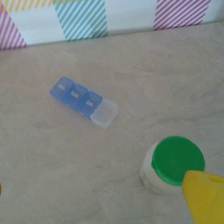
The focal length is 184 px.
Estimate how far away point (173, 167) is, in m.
0.150
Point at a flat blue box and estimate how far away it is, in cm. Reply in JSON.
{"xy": [83, 101], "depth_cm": 28.8}
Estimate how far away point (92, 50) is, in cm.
35.9
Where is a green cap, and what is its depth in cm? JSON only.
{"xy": [172, 163], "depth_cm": 15.1}
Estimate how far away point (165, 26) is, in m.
0.350
